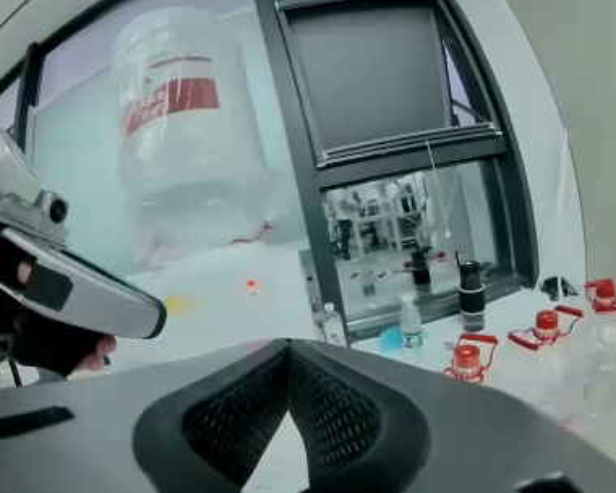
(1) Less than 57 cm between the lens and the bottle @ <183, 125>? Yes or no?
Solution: yes
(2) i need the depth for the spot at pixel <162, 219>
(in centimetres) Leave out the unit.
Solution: 32.4
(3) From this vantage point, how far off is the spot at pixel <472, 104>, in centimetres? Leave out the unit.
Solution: 94.1
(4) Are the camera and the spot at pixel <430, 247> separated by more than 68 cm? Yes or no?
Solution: yes
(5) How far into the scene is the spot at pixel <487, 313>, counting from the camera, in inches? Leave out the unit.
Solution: 33.4
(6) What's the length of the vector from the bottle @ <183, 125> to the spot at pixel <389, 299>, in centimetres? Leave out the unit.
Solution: 110.7
